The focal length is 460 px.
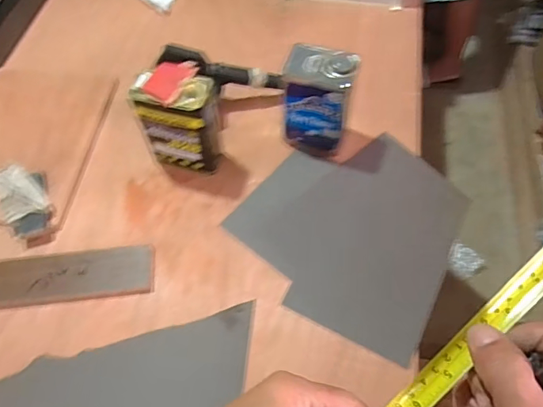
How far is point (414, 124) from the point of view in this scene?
116.7 centimetres

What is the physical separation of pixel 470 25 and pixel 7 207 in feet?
4.914

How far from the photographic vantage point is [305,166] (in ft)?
3.684

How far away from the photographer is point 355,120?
1.176 m

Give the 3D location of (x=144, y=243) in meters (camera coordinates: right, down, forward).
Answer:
(-0.282, 0.089, 1.013)

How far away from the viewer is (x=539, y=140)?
1409 millimetres

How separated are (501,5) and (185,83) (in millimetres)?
1462

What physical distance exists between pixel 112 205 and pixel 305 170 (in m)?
0.468

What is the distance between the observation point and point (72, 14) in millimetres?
1266

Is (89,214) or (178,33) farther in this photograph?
(178,33)

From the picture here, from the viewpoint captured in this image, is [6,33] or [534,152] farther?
[6,33]

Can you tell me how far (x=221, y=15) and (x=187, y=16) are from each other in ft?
0.331

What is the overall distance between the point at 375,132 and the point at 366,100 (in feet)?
0.333

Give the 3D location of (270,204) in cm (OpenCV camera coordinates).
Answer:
(-0.2, 0.3, 109.3)

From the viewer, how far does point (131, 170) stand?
1114 millimetres

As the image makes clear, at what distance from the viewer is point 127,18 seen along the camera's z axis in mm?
1299

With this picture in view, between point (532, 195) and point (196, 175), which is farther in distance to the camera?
point (532, 195)

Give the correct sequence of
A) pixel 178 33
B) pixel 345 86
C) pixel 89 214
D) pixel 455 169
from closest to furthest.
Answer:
pixel 345 86 → pixel 89 214 → pixel 178 33 → pixel 455 169

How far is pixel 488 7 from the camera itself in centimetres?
180.6

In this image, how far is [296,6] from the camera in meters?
1.399

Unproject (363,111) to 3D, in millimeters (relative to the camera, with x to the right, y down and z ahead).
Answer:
(237, -238, 1186)

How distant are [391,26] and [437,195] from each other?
56.7cm

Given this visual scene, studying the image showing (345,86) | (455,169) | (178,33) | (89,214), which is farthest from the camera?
(455,169)
